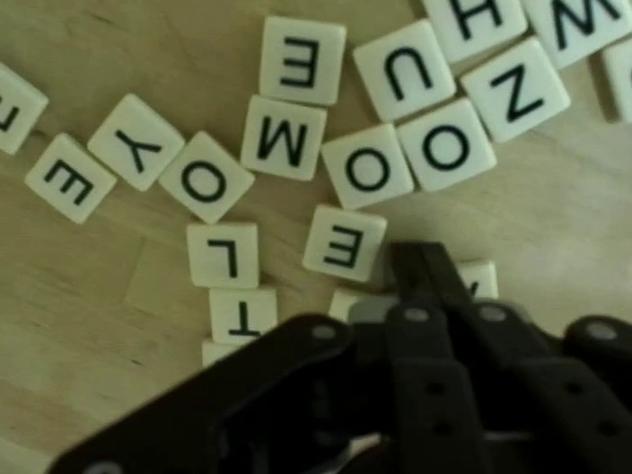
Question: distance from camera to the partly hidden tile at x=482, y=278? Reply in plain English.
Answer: From where the picture was taken, the partly hidden tile at x=482, y=278 is about 17.6 cm away.

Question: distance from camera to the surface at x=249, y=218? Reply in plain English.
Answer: From where the picture was taken, the surface at x=249, y=218 is about 17.4 cm away.

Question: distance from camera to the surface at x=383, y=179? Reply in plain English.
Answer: From where the picture was taken, the surface at x=383, y=179 is about 16.3 cm away.

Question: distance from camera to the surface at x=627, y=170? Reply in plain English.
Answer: From where the picture was taken, the surface at x=627, y=170 is about 16.1 cm away.

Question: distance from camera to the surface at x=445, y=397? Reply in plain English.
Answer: From where the picture was taken, the surface at x=445, y=397 is about 9.6 cm away.

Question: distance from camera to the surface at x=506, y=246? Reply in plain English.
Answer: From where the picture was taken, the surface at x=506, y=246 is about 17.3 cm away.

